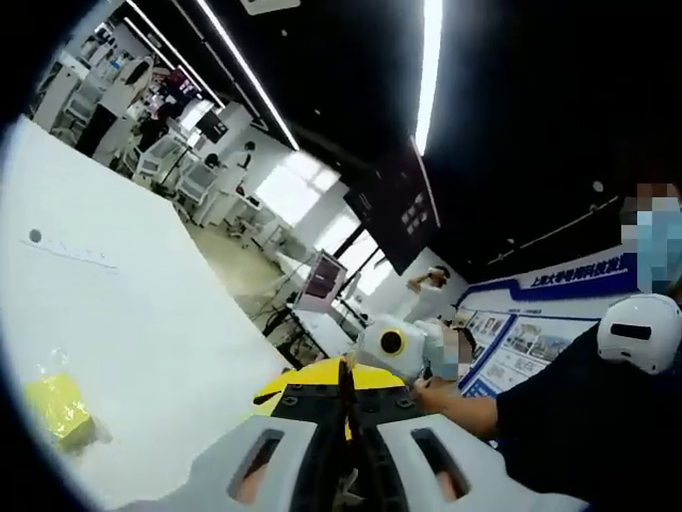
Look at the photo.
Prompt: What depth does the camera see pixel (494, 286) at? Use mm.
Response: 2995 mm

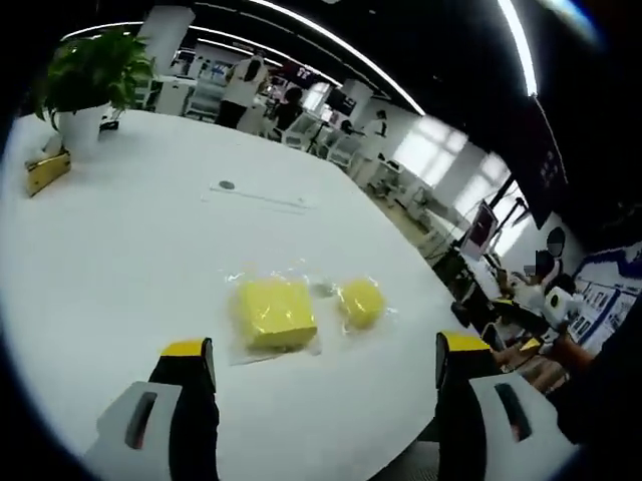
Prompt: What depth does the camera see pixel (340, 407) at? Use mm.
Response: 202 mm

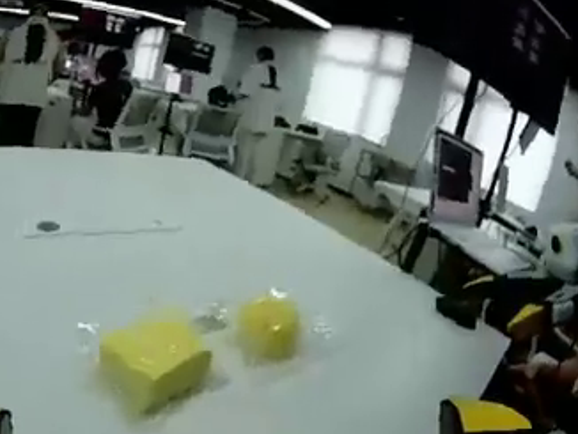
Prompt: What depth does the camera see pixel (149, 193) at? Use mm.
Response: 814 mm

